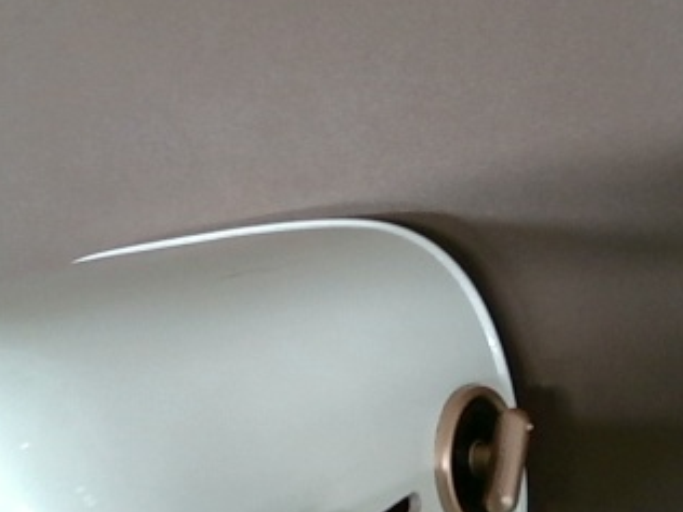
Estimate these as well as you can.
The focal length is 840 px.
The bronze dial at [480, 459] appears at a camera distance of 218 mm.
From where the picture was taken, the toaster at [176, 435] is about 158 mm away.
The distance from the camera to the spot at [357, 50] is 274 mm.
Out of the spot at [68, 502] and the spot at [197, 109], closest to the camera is the spot at [68, 502].
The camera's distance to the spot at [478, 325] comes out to 239 mm.
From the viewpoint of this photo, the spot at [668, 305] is 226 mm away.
